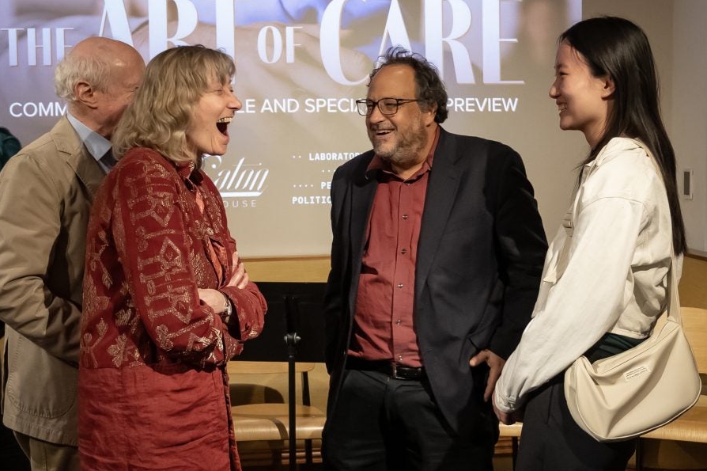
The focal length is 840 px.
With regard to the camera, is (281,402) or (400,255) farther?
(281,402)

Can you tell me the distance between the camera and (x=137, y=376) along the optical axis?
177cm

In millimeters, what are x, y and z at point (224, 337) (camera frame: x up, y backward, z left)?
(-227, -1864, 288)

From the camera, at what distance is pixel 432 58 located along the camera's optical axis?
4209 millimetres

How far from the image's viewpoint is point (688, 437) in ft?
11.8

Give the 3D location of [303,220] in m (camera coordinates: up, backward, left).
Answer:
(0.08, -4.26, 0.25)

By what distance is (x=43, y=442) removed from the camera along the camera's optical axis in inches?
84.3

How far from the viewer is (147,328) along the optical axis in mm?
1712

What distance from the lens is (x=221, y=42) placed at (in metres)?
4.13

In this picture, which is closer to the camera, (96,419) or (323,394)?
(96,419)

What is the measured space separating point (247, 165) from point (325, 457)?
1951 mm

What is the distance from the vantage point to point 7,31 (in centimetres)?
404

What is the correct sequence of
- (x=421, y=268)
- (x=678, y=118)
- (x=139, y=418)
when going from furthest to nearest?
1. (x=678, y=118)
2. (x=421, y=268)
3. (x=139, y=418)

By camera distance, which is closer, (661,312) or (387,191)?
(661,312)

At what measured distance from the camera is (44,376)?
84.2 inches

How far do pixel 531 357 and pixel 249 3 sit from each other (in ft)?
9.24

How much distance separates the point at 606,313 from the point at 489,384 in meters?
0.65

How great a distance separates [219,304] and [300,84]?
8.22 ft

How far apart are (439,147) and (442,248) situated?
341mm

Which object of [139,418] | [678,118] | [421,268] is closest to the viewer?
[139,418]

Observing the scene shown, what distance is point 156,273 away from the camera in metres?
1.70

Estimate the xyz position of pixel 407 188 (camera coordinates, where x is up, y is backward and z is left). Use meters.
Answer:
(0.14, -2.57, -0.17)

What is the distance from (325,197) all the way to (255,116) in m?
0.54
